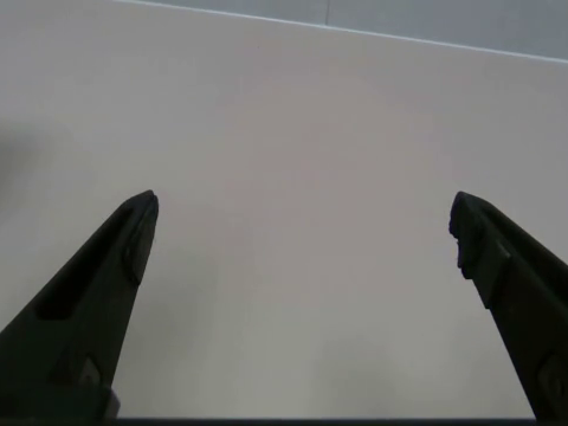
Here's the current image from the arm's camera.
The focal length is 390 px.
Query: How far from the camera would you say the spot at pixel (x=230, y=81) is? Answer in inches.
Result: Roughly 19.0 inches
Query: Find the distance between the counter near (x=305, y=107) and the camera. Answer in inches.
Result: Roughly 17.9 inches
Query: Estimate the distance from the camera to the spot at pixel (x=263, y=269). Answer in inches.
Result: Roughly 13.6 inches
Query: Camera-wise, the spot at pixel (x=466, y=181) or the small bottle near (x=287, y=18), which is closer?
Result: Not found
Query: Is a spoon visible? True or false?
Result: False
